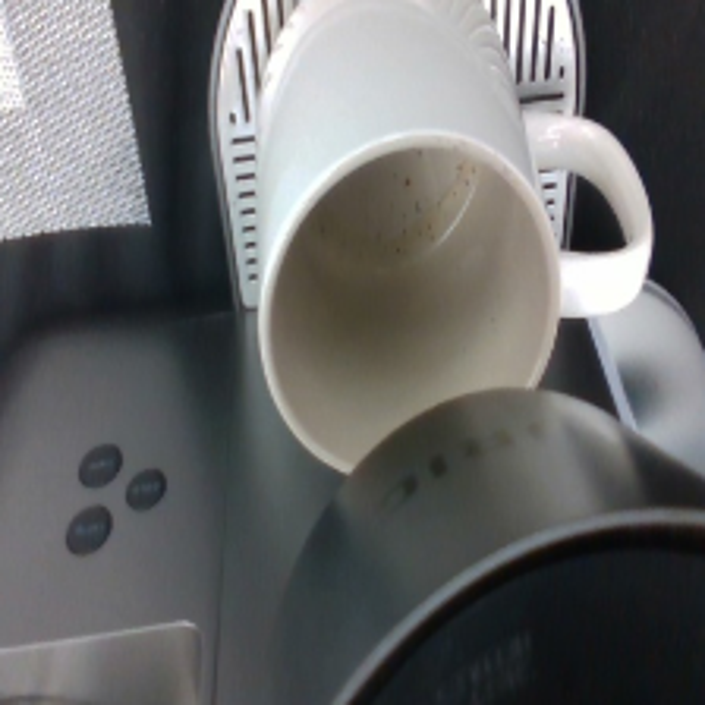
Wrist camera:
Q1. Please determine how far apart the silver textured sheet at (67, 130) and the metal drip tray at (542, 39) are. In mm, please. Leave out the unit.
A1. 196

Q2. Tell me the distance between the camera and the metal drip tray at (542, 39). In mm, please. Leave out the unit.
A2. 300

